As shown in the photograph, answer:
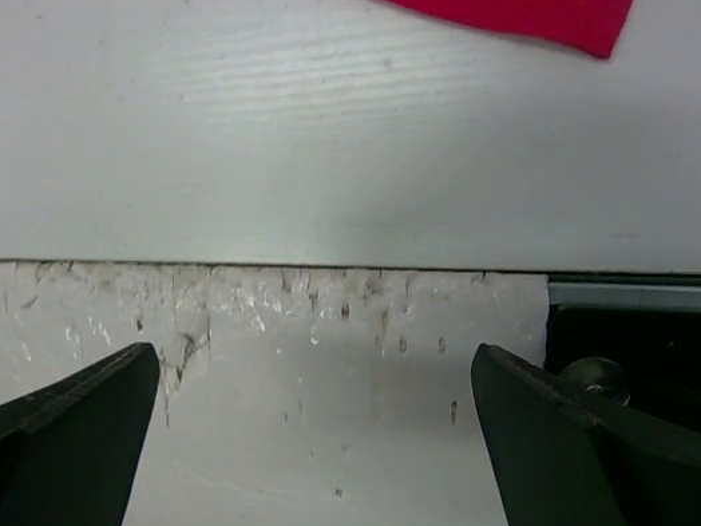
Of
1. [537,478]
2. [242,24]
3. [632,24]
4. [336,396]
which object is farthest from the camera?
[336,396]

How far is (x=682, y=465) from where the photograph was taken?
0.067 metres

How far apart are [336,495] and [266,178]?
0.528ft

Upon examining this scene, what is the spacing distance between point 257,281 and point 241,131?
6.9 centimetres

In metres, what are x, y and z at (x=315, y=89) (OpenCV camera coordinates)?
(-0.016, -0.075, 0.230)

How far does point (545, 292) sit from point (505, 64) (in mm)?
94

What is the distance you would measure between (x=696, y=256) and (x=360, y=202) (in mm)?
136

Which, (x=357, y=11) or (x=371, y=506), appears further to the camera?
(x=371, y=506)

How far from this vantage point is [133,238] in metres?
0.258

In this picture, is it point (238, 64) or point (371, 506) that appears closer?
point (238, 64)

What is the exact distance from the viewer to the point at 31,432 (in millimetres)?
81

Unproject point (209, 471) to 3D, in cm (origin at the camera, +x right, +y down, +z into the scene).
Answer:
(-7.5, 11.2, 27.3)

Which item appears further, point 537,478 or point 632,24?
point 632,24

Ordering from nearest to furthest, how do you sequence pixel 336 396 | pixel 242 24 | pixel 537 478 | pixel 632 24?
pixel 537 478
pixel 632 24
pixel 242 24
pixel 336 396

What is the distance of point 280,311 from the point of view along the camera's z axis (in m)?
0.249

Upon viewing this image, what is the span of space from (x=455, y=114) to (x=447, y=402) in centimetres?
12.6

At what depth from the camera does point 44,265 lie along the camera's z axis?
0.883 ft

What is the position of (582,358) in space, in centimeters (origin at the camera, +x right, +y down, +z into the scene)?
(9.6, 3.9, 22.2)

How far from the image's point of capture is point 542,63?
0.214 m

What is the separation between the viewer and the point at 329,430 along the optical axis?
25.6 cm

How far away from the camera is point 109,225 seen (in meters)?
0.259

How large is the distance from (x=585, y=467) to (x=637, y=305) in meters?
0.147

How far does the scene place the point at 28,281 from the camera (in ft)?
0.894
